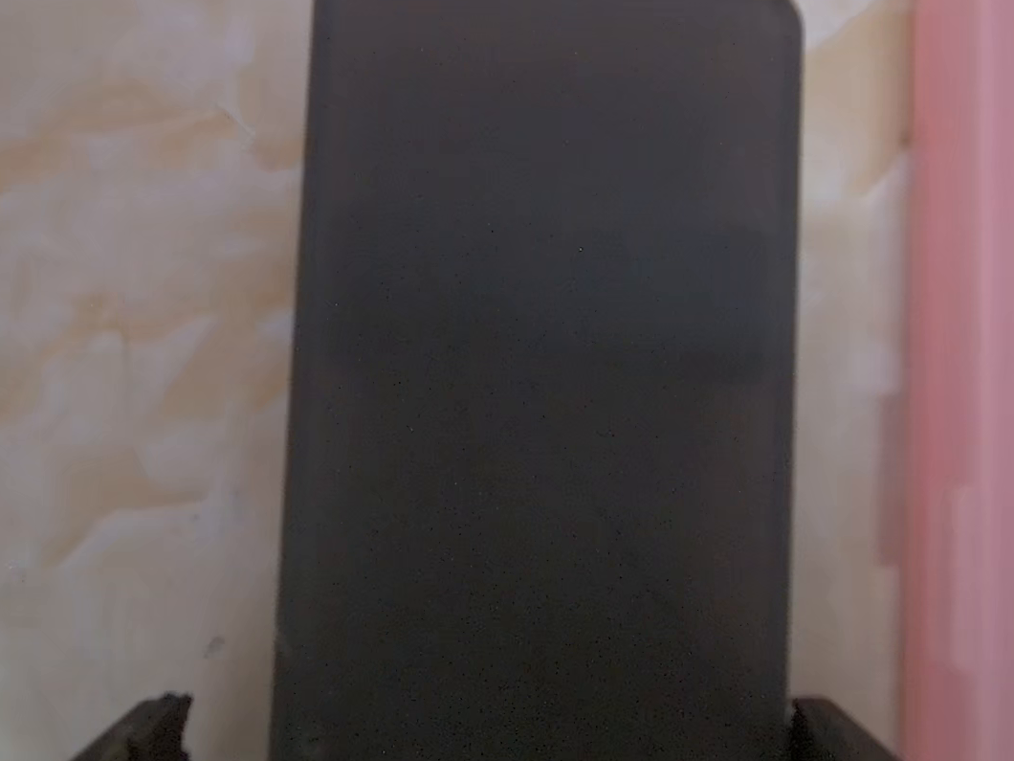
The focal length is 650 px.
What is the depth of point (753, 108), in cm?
8.7
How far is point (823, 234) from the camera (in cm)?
11.2
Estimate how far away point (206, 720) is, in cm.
10.6
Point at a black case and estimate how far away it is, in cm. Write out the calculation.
Position in the image: (530, 693)
Edges: (289, 447), (790, 477)
Size in the image = √((790 − 289)² + (477 − 447)²) = 502 px
Physical size ≈ 6.6 cm
Depth = focal length × physical size ÷ size in the image = 650 × 6.6 ÷ 502 = 8.5 cm
